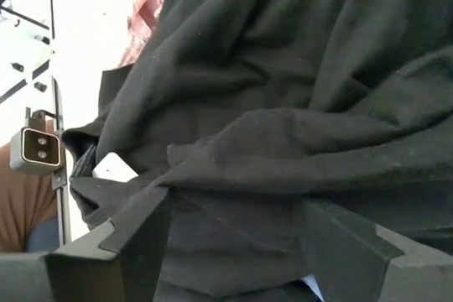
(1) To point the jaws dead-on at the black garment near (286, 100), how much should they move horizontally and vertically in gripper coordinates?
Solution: Right by 0.033 metres, up by 0.030 metres.
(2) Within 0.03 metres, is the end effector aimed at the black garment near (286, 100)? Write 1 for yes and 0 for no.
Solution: 0
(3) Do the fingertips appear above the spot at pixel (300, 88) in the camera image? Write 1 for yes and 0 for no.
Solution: 0.
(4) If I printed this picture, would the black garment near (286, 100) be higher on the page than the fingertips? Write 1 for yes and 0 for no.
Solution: 1.
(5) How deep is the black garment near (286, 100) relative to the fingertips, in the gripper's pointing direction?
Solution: ~0.060 metres.
